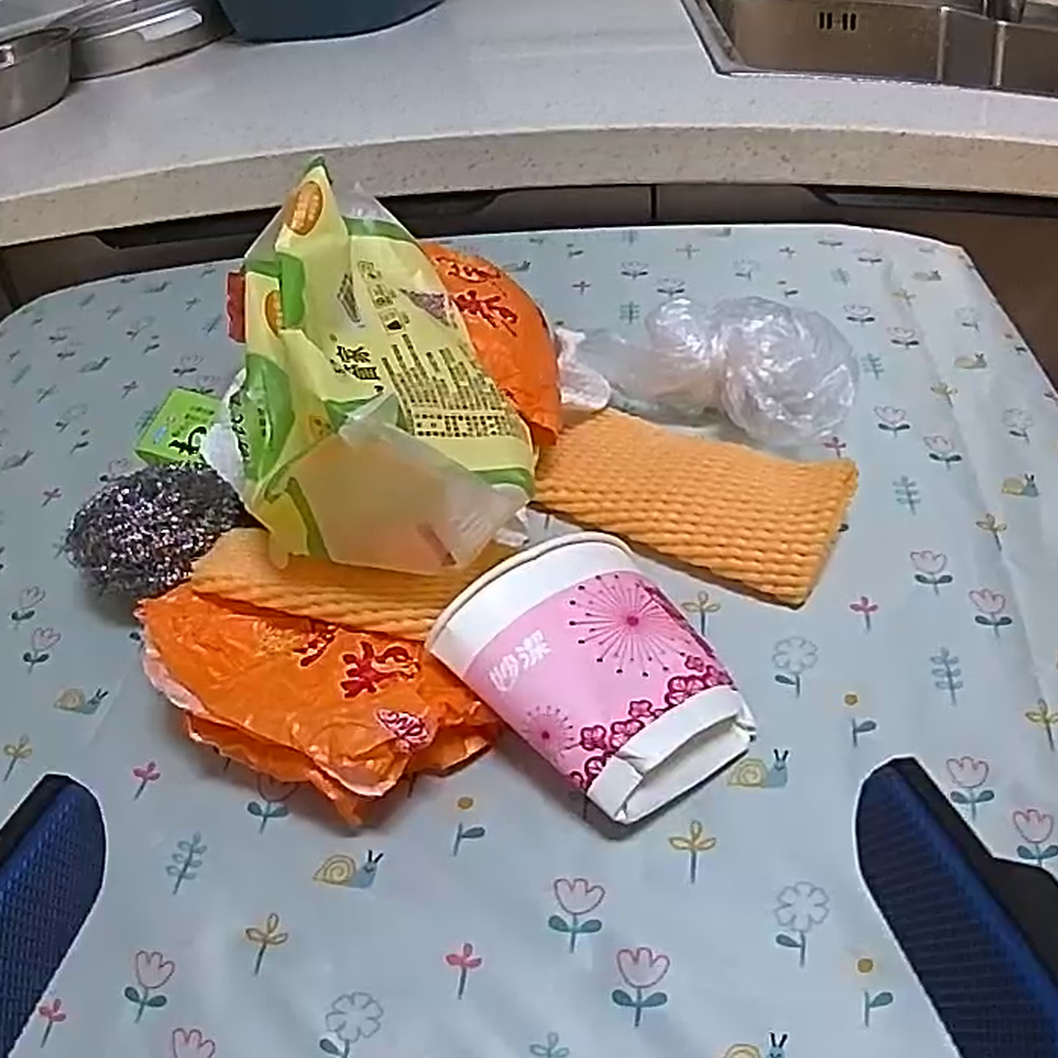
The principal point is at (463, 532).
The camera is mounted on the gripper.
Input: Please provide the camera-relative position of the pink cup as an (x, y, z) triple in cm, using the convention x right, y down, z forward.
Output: (2.9, 4.3, 29.0)
